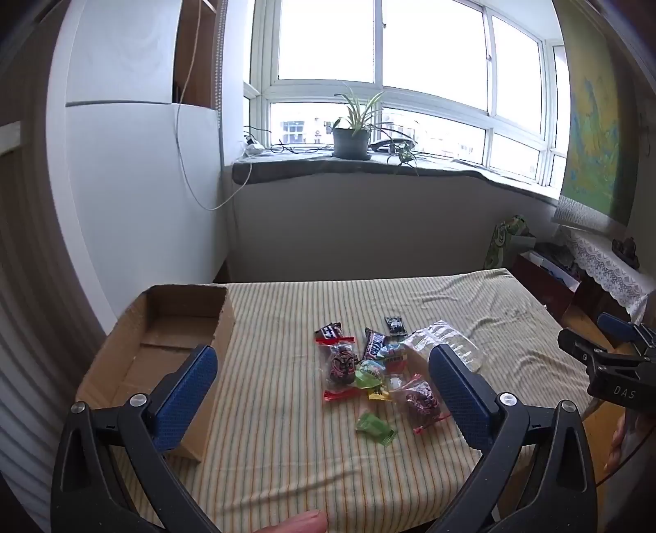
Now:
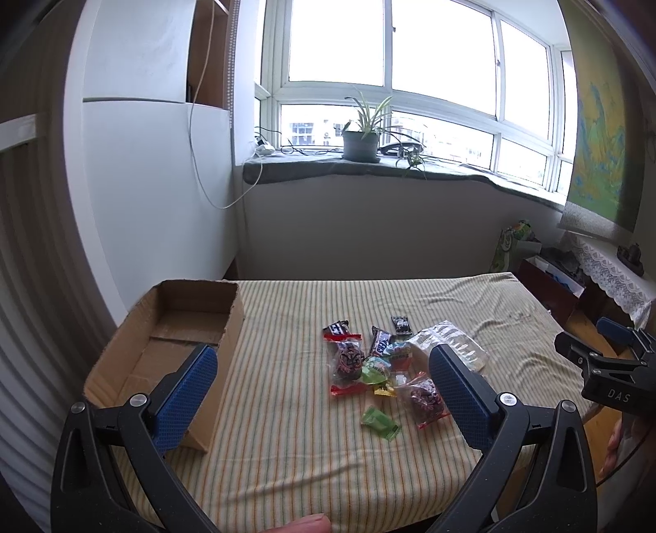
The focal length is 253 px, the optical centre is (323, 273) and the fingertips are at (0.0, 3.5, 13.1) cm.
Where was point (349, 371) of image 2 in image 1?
[342, 375]
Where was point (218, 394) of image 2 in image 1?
[211, 401]
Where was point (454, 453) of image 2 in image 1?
[452, 456]
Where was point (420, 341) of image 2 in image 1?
[414, 342]
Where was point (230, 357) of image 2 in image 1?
[221, 363]
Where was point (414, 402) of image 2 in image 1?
[410, 406]
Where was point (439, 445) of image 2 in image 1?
[437, 449]
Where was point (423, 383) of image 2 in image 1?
[419, 387]
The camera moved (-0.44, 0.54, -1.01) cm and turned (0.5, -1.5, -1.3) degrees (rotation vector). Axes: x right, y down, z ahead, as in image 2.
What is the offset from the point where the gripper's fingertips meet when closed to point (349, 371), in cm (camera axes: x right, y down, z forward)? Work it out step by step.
Match in image 1: (342, 375)
Lens distortion: small
Without the rotation = (342, 375) rotated by (-0.5, 1.5, 1.3) degrees = (346, 378)
Parallax in y = 378 - 371 = 7 px, too small to triangulate
Estimated depth ≈ 29.2 cm
Right of the camera ≈ 3.3 cm
Down from the camera ≈ 12.0 cm
Offset = (right, down, depth) - fingertips = (3.3, 12.0, 29.2) - (0.0, 3.5, 13.1) = (3.3, 8.5, 16.1) cm
Is that point where the fingertips would close? no
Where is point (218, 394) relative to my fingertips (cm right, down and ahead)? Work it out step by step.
Match in image 1: (211, 401)
Lens distortion: too large to triangulate
Estimated depth ≈ 25.9 cm
Right of the camera ≈ -12.5 cm
Down from the camera ≈ 14.5 cm
Offset = (right, down, depth) - fingertips = (-12.5, 14.5, 25.9) - (0.0, 3.5, 13.1) = (-12.5, 11.0, 12.8) cm
Is that point where the fingertips would close? no
